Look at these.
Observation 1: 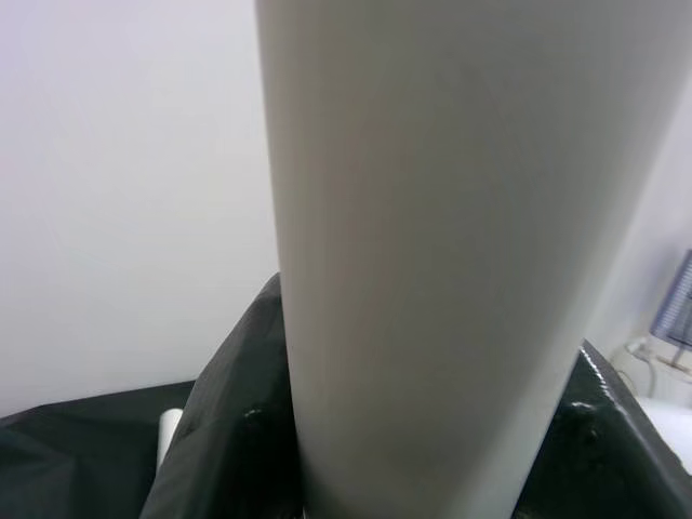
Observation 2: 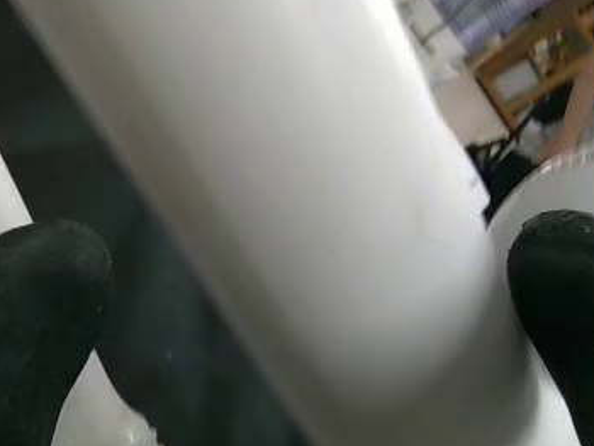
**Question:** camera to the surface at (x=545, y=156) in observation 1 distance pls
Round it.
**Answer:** Approx. 5 cm.

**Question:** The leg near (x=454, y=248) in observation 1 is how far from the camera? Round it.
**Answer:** Approx. 5 cm.

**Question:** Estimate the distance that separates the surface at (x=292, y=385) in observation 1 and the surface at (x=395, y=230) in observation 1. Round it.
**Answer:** Approx. 3 cm.

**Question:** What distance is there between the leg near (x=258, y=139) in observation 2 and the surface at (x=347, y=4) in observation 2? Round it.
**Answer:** Approx. 2 cm.

